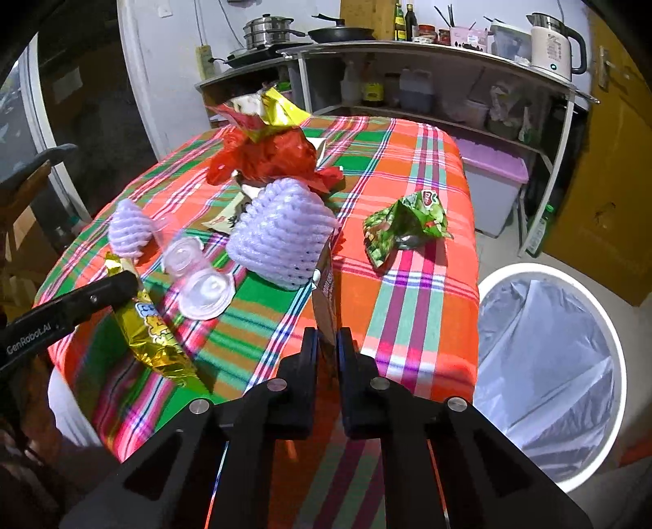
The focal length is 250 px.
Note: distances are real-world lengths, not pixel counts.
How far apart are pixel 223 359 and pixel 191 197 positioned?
23.2 centimetres

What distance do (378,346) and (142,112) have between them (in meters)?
1.619

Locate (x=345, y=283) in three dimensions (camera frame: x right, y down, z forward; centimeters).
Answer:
(1.4, 0.7, 16.6)

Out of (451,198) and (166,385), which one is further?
(451,198)

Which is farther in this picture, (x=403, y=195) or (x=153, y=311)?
(x=403, y=195)

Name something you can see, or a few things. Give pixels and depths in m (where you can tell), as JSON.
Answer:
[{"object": "brown wrapper", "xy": [326, 292]}, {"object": "white-rimmed bin", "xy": [509, 271], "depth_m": 0.209}, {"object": "green wrapper", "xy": [408, 223], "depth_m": 0.155}]

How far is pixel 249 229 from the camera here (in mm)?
143

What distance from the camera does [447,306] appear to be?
0.144 m

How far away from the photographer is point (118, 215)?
7.16 inches

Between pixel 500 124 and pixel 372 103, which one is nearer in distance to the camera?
pixel 500 124

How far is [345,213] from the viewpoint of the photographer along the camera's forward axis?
0.215 m

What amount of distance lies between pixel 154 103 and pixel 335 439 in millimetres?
1580

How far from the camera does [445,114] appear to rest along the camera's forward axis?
840mm

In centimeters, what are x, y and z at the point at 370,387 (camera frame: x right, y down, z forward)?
(1.5, 3.8, 7.5)

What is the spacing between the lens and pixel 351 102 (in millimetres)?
1031

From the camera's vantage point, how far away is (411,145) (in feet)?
1.041

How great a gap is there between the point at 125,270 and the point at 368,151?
309mm

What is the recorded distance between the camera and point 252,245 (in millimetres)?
141
